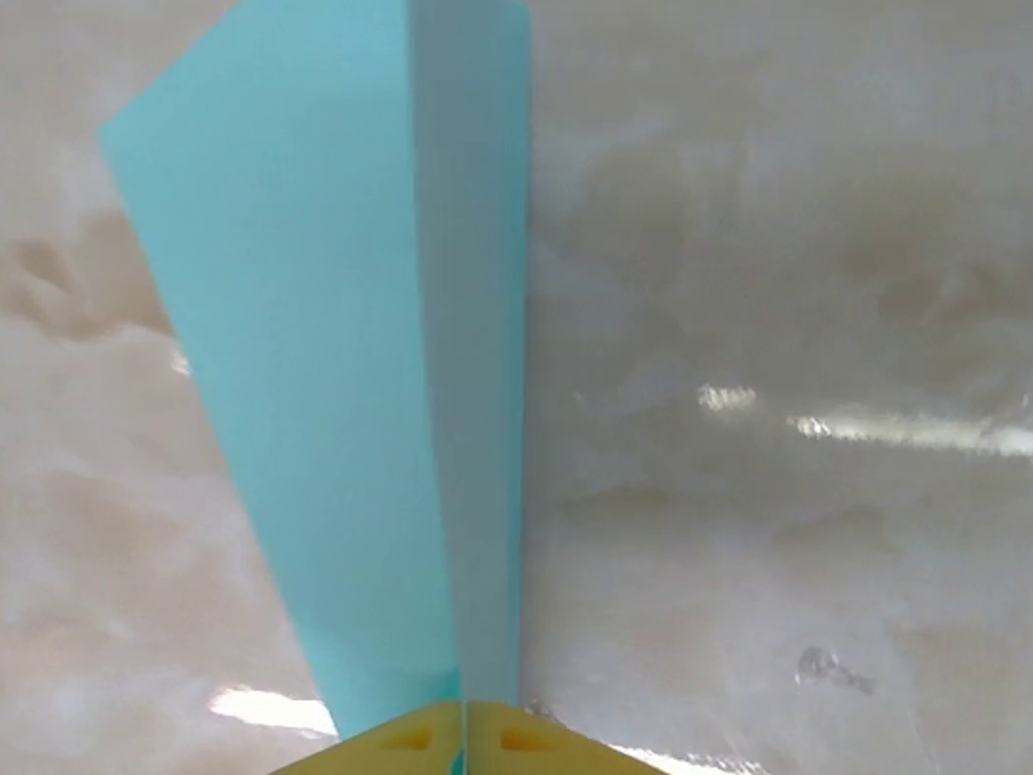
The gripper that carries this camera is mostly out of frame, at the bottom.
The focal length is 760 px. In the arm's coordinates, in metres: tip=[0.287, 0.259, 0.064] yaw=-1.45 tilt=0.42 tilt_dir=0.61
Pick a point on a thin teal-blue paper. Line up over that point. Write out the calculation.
Thin teal-blue paper: pixel (322, 171)
Where the gripper would land: (525, 614)
Gap right in the picture ~ -0.040 m
Gap up in the picture ~ 0.086 m
Picture right, in the arm's axes = (cos(yaw), sin(yaw)) = (cos(-1.45), sin(-1.45)) = (0.121, -0.993)
Picture up, in the arm's axes = (-sin(yaw), cos(yaw)) = (0.993, 0.121)
Move = gap right * picture right + gap up * picture up = -0.040 * (0.121, -0.993) + 0.086 * (0.993, 0.121) = (0.081, 0.050) m
Target = tip + move = (0.287, 0.259) + (0.081, 0.050) = (0.368, 0.309) m
Length of the move = sqrt(0.081**2 + 0.050**2) = 0.095 m
Lined up already (within 0.02 m)? 0.095 >= 0.02, so no
